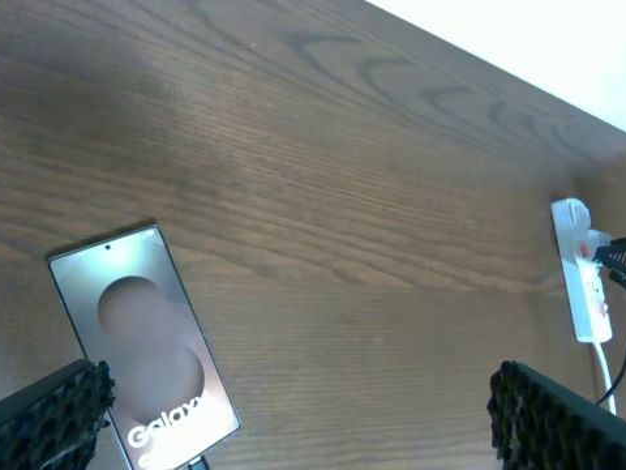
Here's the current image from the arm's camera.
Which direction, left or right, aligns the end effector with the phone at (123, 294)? left
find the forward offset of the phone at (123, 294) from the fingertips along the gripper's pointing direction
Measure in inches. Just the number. 6.7
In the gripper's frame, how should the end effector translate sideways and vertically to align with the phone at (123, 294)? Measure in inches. 4.8 left, 3.6 down
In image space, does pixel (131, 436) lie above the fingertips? no
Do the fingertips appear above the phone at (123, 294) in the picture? no
